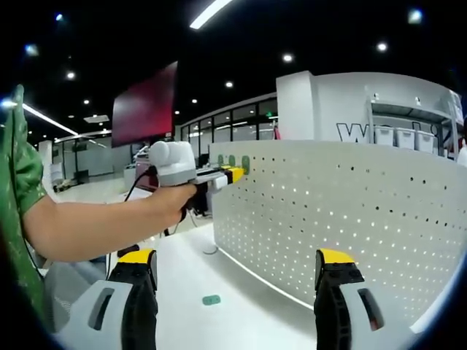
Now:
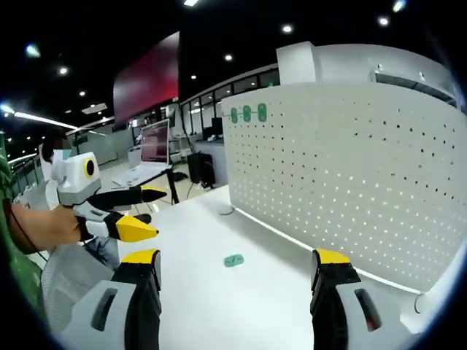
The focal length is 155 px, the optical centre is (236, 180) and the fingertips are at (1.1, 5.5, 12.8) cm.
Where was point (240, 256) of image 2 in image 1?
[217, 297]
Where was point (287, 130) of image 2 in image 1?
[273, 185]
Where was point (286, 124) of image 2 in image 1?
[270, 179]
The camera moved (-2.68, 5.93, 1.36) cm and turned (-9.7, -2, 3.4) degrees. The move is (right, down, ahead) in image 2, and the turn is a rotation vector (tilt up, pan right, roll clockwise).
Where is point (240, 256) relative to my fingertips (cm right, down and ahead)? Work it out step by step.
In image 1: (217, 297)
Lens distortion: too large to triangulate
Depth ≈ 32.4 cm
Right of the camera ≈ 0.9 cm
Down from the camera ≈ 17.6 cm
Offset = (right, down, depth) - fingertips = (0.9, 17.6, 32.4) - (1.1, 5.5, 12.8) = (-0.2, 12.1, 19.6) cm
Would closing now pinch that exact spot? no
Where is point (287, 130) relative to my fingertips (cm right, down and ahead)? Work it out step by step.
In image 1: (273, 185)
Lens distortion: too large to triangulate
Depth ≈ 28.9 cm
Right of the camera ≈ 10.5 cm
Down from the camera ≈ -10.1 cm
Offset = (right, down, depth) - fingertips = (10.5, -10.1, 28.9) - (1.1, 5.5, 12.8) = (9.4, -15.6, 16.1) cm
Would closing now pinch that exact spot? no
